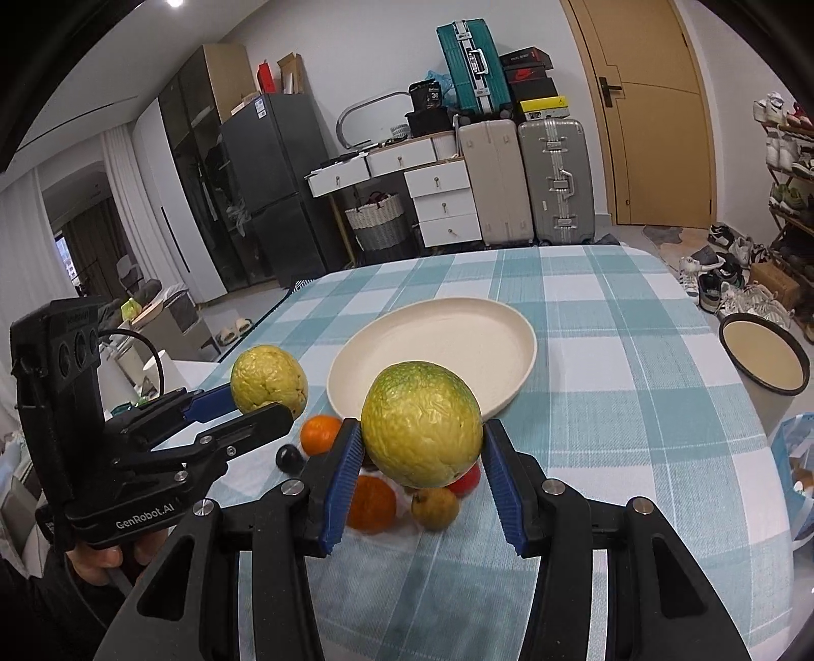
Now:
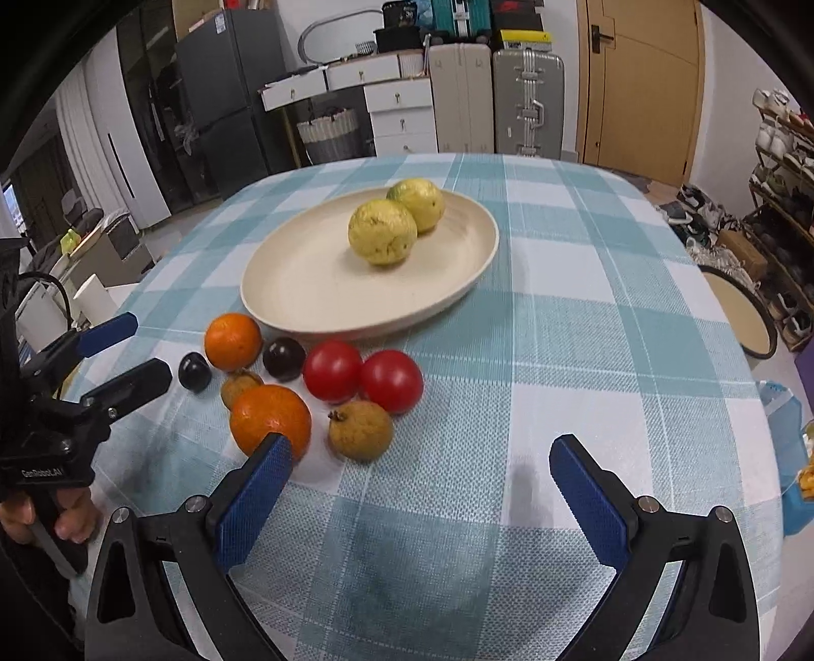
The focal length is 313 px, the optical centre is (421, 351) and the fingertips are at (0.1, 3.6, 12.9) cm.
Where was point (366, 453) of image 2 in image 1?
[439, 524]
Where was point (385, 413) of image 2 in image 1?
[453, 495]
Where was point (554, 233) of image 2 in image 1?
[585, 328]
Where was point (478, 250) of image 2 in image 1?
[520, 361]
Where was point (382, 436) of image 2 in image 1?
[451, 511]
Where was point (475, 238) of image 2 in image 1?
[518, 349]
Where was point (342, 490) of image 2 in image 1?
[419, 551]
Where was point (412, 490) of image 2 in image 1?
[472, 549]
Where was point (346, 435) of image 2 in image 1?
[424, 512]
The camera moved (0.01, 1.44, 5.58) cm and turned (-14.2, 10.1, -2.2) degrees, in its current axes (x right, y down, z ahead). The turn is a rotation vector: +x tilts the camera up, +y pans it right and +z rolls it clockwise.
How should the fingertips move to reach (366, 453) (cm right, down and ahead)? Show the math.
Same point in image 1: (439, 524)
Lens distortion: too large to triangulate
Depth by eye ≈ 12.6 cm
Right of the camera ≈ -2.3 cm
Down from the camera ≈ 4.3 cm
From the fingertips = (right, down, depth) - fingertips = (-2.3, 4.3, 12.6) - (0.1, 3.6, 12.9) = (-2.4, 0.7, -0.3) cm
Between the fingers? maybe
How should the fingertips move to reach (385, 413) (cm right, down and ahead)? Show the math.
Same point in image 1: (453, 495)
Lens distortion: small
With the camera's turn undone = (453, 495) rotated by (14.2, -10.1, 2.2) degrees = (393, 409)
Shift in x = 393 - 385 = 8 px, too small to triangulate
Depth by eye ≈ 13.3 cm
Right of the camera = (x - centre x) · depth / focal length = (385 - 421) · 13.3 / 313 = -1.5 cm
Down from the camera = (y - centre y) · depth / focal length = (413 - 351) · 13.3 / 313 = 2.6 cm
From the fingertips = (right, down, depth) - fingertips = (-1.5, 2.6, 13.3) - (0.1, 3.6, 12.9) = (-1.6, -1.0, 0.4) cm
Between the fingers? maybe
